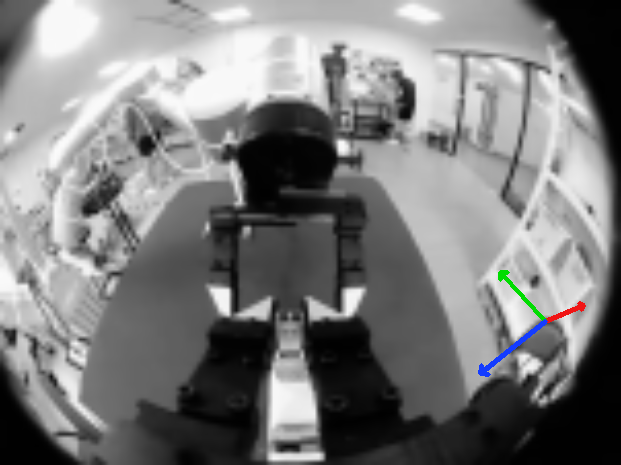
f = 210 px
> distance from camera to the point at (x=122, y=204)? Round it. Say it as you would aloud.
Two hundred eleven centimetres
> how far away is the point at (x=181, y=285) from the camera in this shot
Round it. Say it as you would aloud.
Thirty-four centimetres
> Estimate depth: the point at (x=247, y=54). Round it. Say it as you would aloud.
Two hundred sixty centimetres
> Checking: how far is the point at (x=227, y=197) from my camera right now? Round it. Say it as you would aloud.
Fifty-seven centimetres
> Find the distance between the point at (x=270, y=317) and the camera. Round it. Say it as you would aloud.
Nine centimetres
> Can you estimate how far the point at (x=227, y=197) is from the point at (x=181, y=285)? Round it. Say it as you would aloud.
Thirty centimetres
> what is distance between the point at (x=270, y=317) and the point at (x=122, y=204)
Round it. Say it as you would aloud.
Three hundred twenty-one centimetres
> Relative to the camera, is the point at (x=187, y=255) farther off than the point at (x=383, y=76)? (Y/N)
N
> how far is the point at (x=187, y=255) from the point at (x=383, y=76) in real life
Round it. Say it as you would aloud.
Four hundred thirty-seven centimetres
